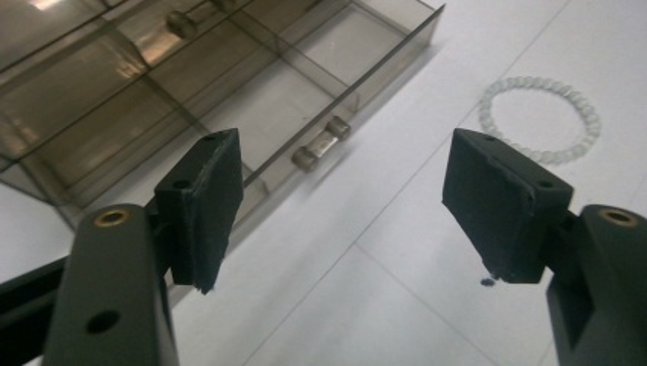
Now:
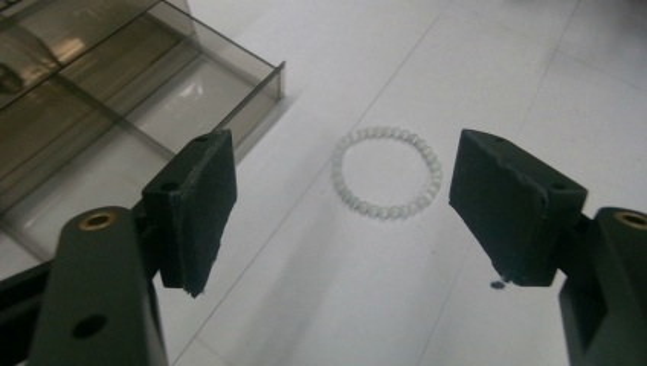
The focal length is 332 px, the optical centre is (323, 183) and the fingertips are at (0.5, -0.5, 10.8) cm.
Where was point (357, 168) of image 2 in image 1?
[507, 114]
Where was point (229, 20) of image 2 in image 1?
out of view
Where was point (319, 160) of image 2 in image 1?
[467, 104]
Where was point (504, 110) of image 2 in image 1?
out of view
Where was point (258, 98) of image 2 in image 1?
[407, 47]
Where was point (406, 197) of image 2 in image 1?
[560, 144]
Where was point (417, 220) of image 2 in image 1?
[571, 167]
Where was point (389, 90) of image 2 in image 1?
[539, 44]
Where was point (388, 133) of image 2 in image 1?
[538, 84]
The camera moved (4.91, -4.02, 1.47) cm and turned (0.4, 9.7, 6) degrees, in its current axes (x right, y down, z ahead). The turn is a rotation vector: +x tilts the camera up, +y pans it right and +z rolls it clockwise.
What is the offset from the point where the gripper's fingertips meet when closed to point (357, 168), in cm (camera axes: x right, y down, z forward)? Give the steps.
Match in image 1: (507, 114)
Lens distortion: small
With the camera's turn undone = (507, 114) rotated by (-0.4, -9.7, -6) degrees = (432, 107)
Shift in x = 432 − 357 = 75 px
Pixels from centre = 432 − 323 = 109 px
Depth = (focal length × move right − pixels from centre × move ahead) / shift = (332 × 4.91 − 109 × 1.47) / 75 = (1630.12 − 160.23) / 75 = 1469.89 / 75 = 19.6 cm
Right of the camera = (x − centre x) × depth / focal length = (357 − 323) × 19.6 / 332 = 2.0 cm
Down from the camera = (y − centre y) × depth / focal length = (168 − 183) × 19.6 / 332 = -0.9 cm
From the fingertips = (right, down, depth) − fingertips = (2.0, -0.9, 19.6) − (0.5, -0.5, 10.8) = (1.5, -0.4, 8.8) cm
Between the fingers? no
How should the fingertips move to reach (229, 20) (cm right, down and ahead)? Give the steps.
Match in image 1: out of view, so can't triangulate
Estimated depth ≈ 24.2 cm
Right of the camera = (x − centre x) × depth / focal length = (229 − 323) × 24.2 / 332 = -6.9 cm
Down from the camera = (y − centre y) × depth / focal length = (20 − 183) × 24.2 / 332 = -11.9 cm
From the fingertips = (right, down, depth) − fingertips = (-6.9, -11.9, 24.2) − (0.5, -0.5, 10.8) = (-7.4, -11.4, 13.4) cm
Between the fingers? no
